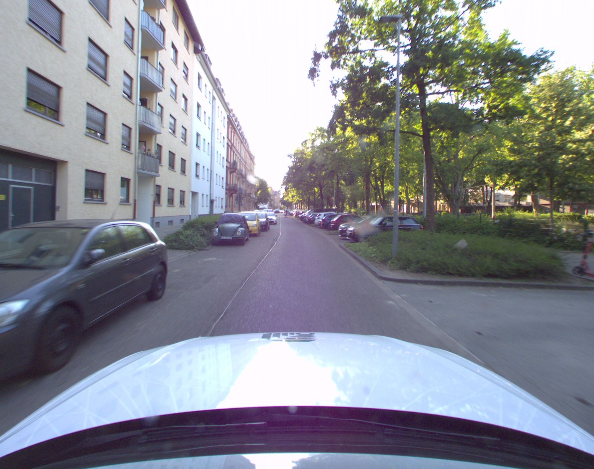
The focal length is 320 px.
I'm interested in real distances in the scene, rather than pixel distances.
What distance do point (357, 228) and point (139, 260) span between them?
12.4 metres

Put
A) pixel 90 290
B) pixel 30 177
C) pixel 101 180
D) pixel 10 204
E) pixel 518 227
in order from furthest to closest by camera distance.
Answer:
pixel 518 227, pixel 101 180, pixel 30 177, pixel 10 204, pixel 90 290

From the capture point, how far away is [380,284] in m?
6.96

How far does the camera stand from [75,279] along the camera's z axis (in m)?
3.47

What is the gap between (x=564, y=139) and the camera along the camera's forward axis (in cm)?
1504

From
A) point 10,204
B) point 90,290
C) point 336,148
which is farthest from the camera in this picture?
point 336,148

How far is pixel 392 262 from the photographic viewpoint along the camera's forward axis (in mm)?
9185

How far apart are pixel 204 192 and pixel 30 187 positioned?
81.0 feet

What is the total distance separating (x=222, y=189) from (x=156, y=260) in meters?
42.4

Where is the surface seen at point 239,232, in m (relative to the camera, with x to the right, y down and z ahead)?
(-2.63, -0.11, 14.76)

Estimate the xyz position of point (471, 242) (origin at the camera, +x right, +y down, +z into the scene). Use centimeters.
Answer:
(514, 20, 986)

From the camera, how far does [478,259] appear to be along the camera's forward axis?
27.1ft

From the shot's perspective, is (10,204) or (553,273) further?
(10,204)

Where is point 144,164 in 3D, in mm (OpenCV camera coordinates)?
(-8916, -4063, 18342)

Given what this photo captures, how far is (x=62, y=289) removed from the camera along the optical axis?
3.24 meters

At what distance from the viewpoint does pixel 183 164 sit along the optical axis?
27.5 m

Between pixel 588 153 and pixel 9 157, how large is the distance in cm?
2214

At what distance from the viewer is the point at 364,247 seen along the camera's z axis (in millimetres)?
12168

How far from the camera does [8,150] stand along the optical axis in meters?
9.20

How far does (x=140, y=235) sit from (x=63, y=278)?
2.09m

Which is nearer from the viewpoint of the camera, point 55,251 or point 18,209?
point 55,251

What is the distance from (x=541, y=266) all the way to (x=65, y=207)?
15.0 meters

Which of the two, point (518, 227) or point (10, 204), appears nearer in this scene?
point (10, 204)
